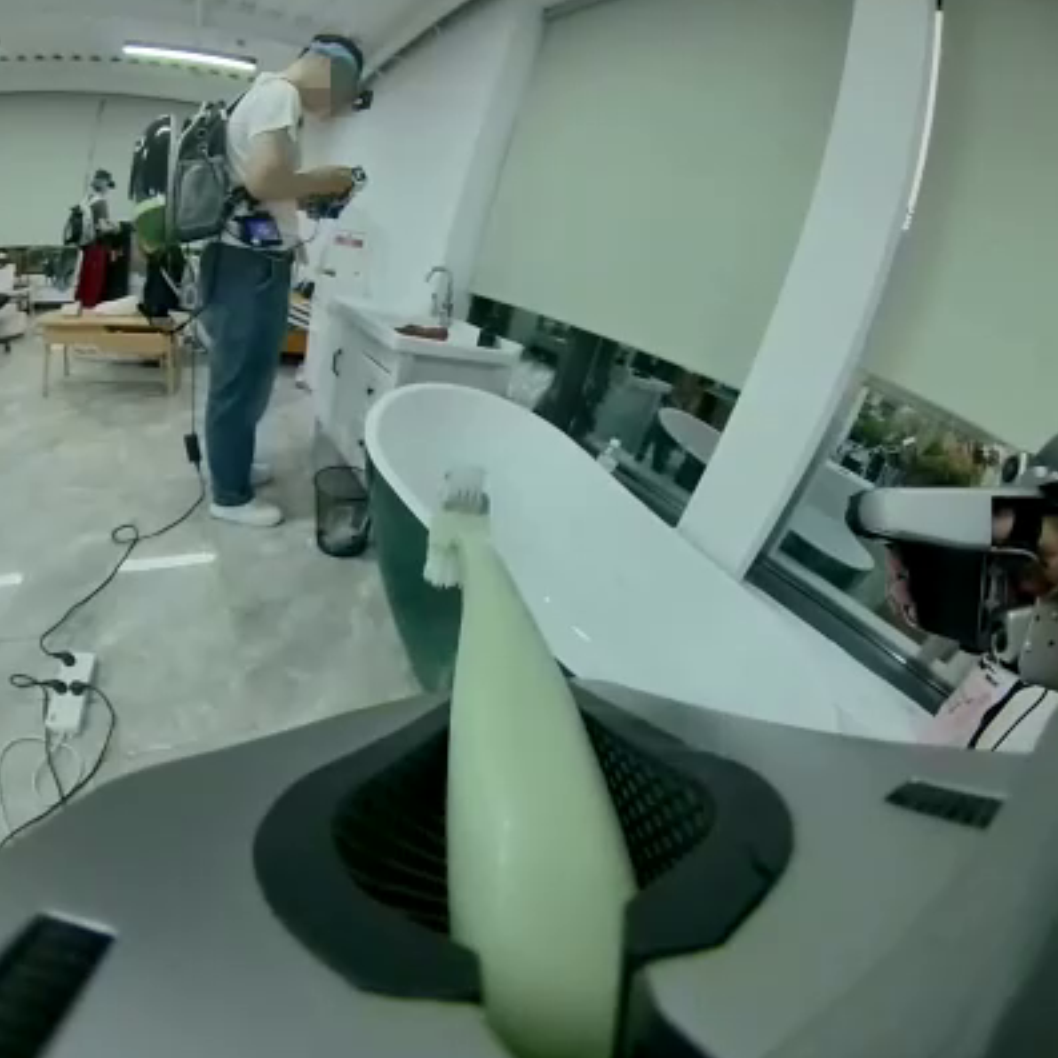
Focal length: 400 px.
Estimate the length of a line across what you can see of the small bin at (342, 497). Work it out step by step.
Physical size ≈ 31.7 cm
Edge pixels: (342, 467), (342, 555)
Size in the image = 555 - 467 = 88 px
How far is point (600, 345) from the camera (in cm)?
162.5
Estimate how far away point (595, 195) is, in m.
1.334
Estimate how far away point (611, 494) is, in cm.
117.5
